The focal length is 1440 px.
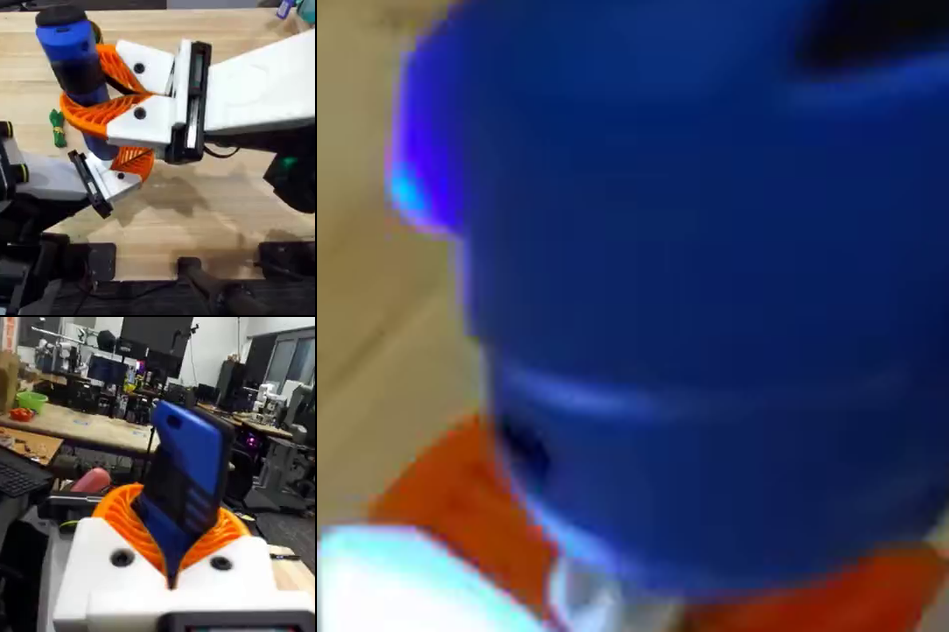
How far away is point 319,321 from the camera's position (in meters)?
0.483

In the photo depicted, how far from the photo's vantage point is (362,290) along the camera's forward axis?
0.506 m

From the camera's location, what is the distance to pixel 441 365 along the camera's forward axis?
0.484m

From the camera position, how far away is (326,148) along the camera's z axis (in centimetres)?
58.0

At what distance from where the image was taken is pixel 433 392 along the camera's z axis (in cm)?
47.1

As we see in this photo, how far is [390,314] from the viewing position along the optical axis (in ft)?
1.637

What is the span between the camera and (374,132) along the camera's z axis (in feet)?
1.977

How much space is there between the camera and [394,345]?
485 millimetres

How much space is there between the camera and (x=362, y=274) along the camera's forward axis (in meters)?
0.515

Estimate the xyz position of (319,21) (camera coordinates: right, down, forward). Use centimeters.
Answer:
(-14.6, -14.1, 67.5)
